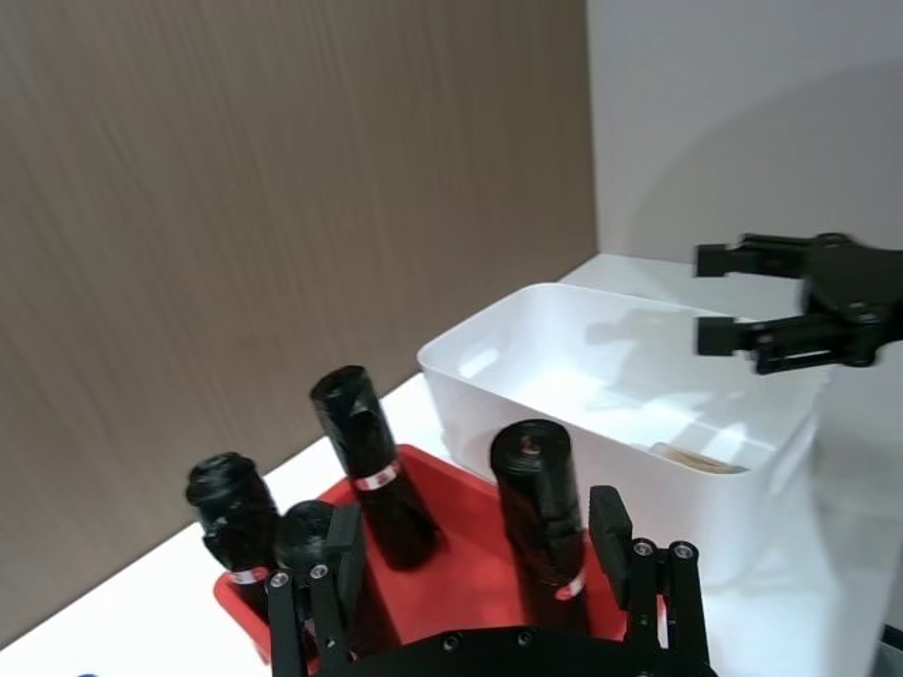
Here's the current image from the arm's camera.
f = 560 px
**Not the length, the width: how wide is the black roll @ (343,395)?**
35 millimetres

